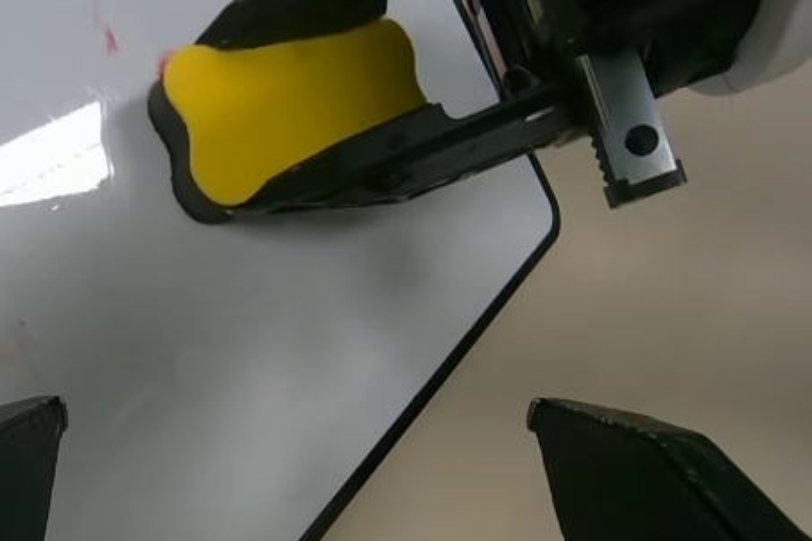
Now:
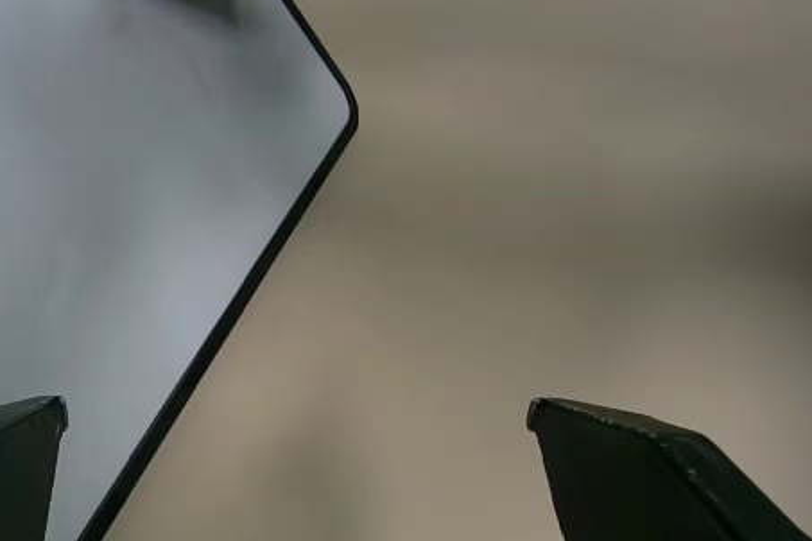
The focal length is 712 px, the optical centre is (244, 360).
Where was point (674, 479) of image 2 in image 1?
on the gripper
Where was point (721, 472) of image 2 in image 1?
on the gripper
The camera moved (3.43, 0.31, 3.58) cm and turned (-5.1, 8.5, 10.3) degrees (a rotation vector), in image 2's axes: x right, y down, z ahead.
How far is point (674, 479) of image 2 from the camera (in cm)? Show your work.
Same point in image 1: it moves with the camera, so can't triangulate
Depth by eye ≈ 7.1 cm
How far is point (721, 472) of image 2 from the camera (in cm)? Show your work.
Same point in image 1: it moves with the camera, so can't triangulate
Depth by eye ≈ 7.0 cm
